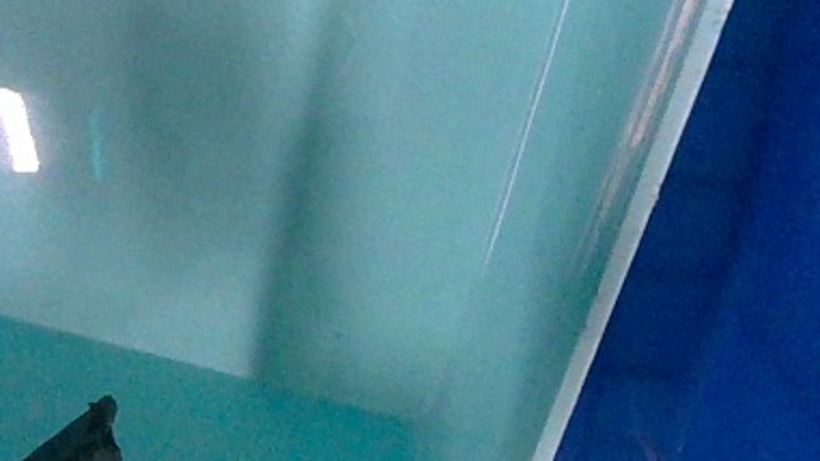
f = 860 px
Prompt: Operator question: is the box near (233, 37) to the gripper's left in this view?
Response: yes

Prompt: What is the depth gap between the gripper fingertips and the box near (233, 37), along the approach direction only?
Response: 14.4cm

